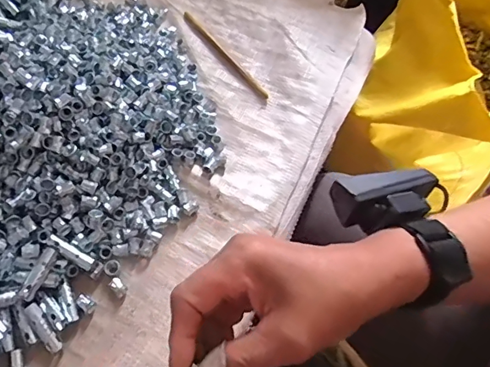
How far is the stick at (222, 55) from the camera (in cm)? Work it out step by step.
Opposite edges: (184, 12), (268, 99)
Actual size ≈ 13.5 cm
Size in pixels = √((268 − 184)² + (99 − 12)²) = 121 px
Focal length ≈ 440 px
Depth = focal length × actual size / size in pixels = 440 × 13.5 / 121 = 49.1 cm
